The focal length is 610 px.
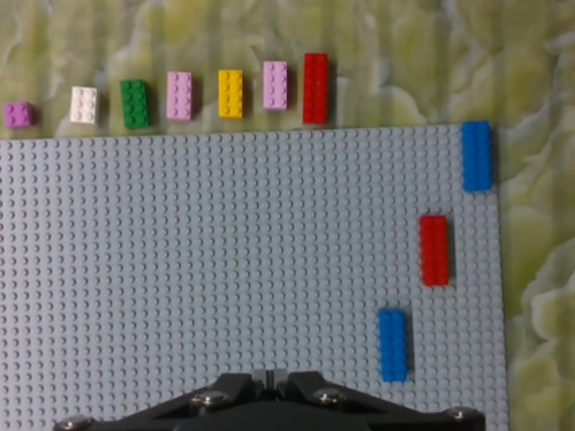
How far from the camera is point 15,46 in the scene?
418 millimetres

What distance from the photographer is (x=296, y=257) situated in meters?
0.419

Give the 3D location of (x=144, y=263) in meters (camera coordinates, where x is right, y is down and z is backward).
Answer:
(-0.098, 0.033, -0.415)

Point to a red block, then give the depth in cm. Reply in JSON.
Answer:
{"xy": [432, 249], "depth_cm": 41.1}

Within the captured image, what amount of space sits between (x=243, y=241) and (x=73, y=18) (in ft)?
0.635

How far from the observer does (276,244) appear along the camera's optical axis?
419 mm

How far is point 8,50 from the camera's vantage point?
1.371ft

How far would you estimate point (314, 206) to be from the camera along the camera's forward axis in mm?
421

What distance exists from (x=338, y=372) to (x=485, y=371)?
0.331 feet

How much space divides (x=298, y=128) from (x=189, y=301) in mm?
141

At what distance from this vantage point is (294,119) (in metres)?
0.424

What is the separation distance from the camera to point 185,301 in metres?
0.416

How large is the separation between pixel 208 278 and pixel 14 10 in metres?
0.227

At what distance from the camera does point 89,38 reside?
16.52 inches

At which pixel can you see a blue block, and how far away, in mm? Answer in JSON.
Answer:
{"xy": [392, 345], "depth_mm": 409}

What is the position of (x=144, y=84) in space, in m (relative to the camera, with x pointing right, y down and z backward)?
(-0.097, -0.089, -0.412)
